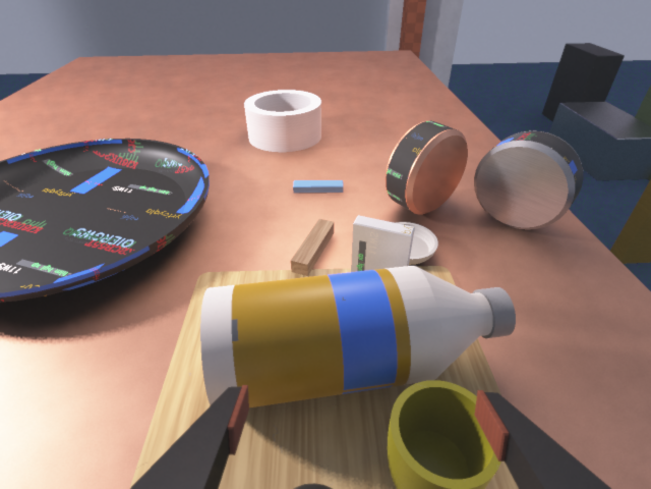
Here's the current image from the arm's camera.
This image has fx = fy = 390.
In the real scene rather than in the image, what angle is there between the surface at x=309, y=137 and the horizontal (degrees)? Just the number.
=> 90
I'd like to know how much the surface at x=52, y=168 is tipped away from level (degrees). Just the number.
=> 32
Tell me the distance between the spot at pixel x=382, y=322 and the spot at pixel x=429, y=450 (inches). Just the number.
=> 3
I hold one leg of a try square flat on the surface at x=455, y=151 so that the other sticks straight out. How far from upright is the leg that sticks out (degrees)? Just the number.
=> 90
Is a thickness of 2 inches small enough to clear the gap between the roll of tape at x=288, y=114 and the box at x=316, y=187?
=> yes
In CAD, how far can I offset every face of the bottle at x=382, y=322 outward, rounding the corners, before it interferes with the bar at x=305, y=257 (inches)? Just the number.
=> 2
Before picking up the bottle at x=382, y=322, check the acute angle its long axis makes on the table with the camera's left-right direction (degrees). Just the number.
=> 9
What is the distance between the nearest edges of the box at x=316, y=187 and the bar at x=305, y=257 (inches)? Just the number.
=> 3
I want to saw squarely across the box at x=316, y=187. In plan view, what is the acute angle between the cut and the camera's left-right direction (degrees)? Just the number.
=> 90
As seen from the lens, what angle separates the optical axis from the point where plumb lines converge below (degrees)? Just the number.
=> 52
